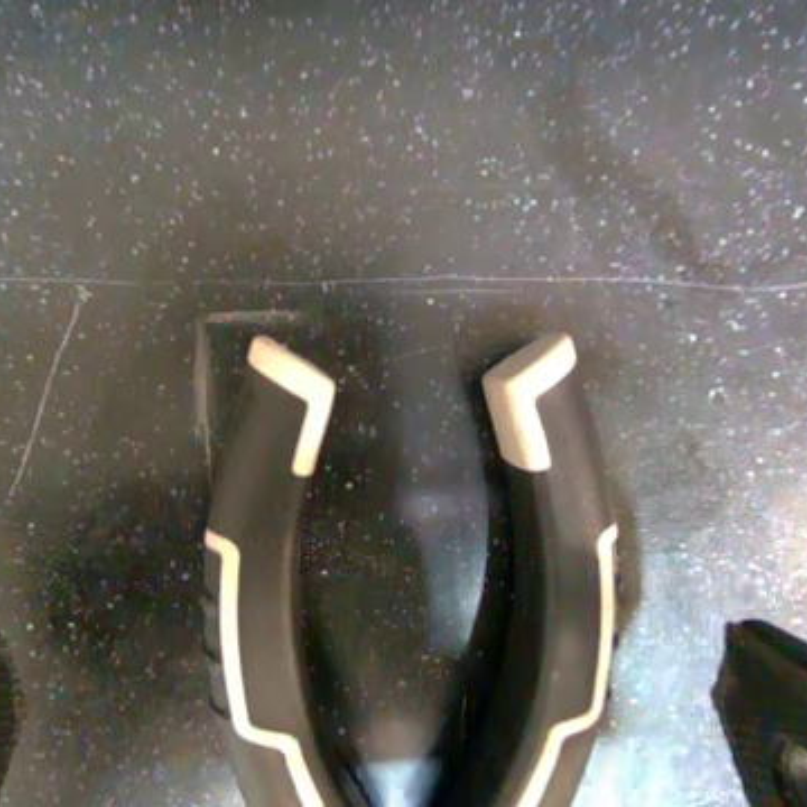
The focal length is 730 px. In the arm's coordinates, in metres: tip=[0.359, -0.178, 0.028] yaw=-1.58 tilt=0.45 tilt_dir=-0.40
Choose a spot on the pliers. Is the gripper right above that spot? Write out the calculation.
Pliers: pixel (534, 738)
Going straight down, the gripper lands at: (344, 637)
Error right in the picture ≈ 0.024 m
Error up in the picture ≈ -0.010 m
Picture right, in the arm's axes = (cos(yaw), sin(yaw)) = (cos(-1.58), sin(-1.58)) = (-0.009, -1.000)
Picture up, in the arm's axes = (-sin(yaw), cos(yaw)) = (1.000, -0.009)
Move = error right × picture right + error up × picture up = 0.024 × (-0.009, -1.000) + (-0.010) × (1.000, -0.009) = (-0.010, -0.024) m
New position = tip + move = (0.359, -0.178) + (-0.010, -0.024) = (0.349, -0.202) m
Distance to move = √((-0.010)² + (-0.024)²) = 0.026 m
Lined up (within 0.02 m)? 0.026 ≥ 0.02, so no
